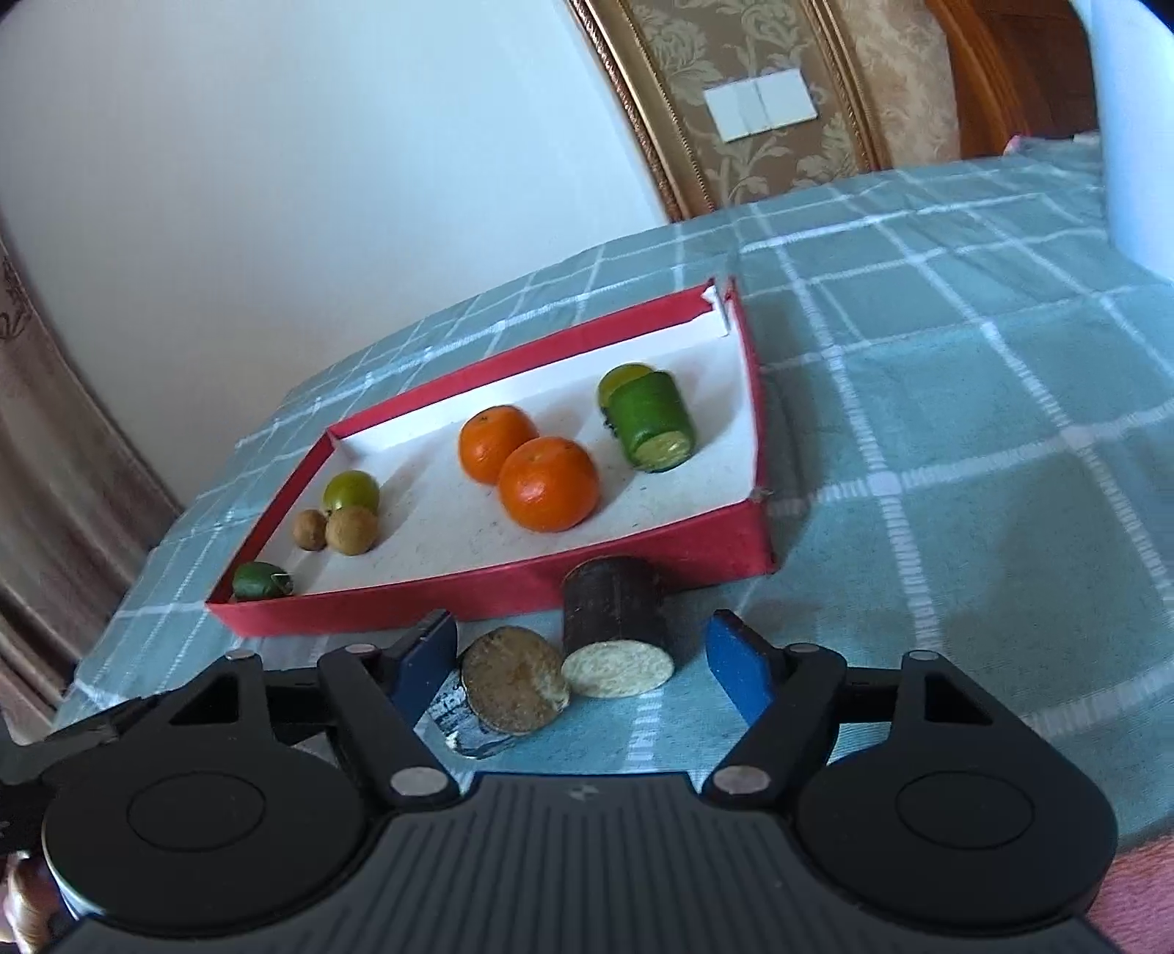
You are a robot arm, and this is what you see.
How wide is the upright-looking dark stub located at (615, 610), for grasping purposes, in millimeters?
31
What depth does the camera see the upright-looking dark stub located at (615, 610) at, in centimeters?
15.4
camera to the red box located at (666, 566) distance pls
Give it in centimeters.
17.5
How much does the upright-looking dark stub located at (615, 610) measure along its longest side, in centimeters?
4.4
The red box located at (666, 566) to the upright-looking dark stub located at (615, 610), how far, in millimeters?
30
